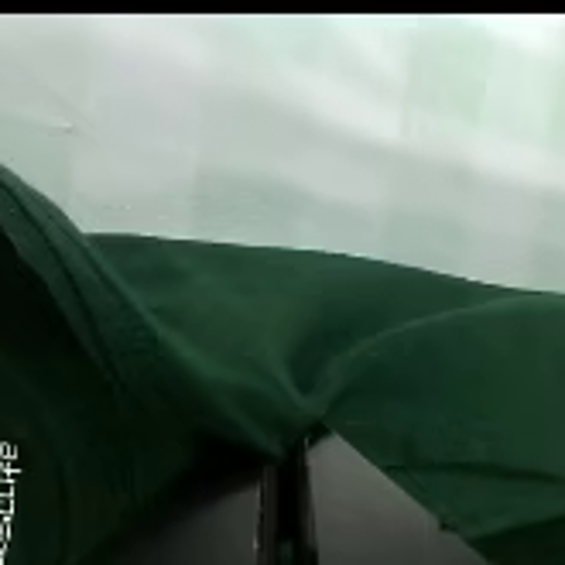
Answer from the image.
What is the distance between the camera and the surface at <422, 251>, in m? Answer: Approximately 0.306 m.
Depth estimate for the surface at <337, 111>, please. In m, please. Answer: Approximately 0.288 m.
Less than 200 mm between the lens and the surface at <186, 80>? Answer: No.
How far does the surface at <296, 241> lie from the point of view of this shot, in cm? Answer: Approximately 28.0 cm.
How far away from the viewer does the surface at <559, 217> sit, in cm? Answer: Approximately 34.4 cm.
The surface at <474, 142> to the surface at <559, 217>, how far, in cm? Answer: Approximately 5.5 cm.
